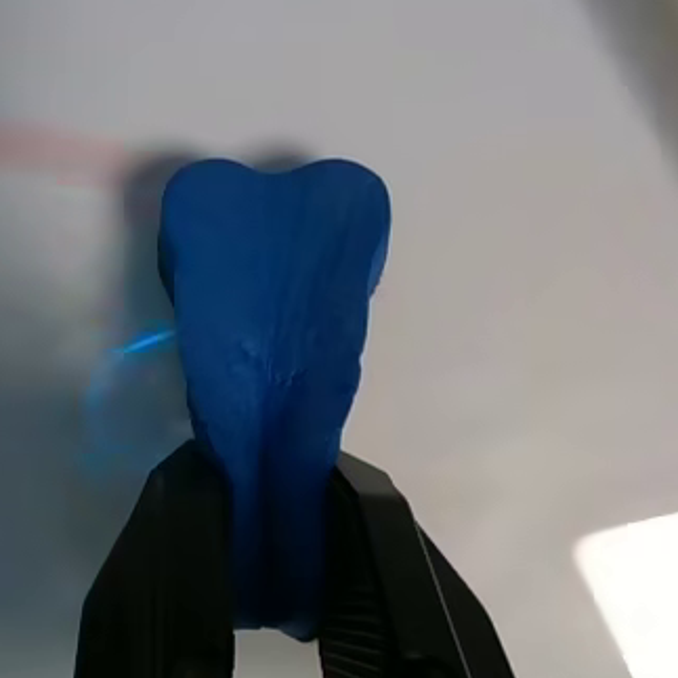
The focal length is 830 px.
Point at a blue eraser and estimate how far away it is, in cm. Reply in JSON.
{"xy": [273, 389], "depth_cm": 11.9}
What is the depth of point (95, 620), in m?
0.087
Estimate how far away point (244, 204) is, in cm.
12.9
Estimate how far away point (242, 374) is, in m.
0.118
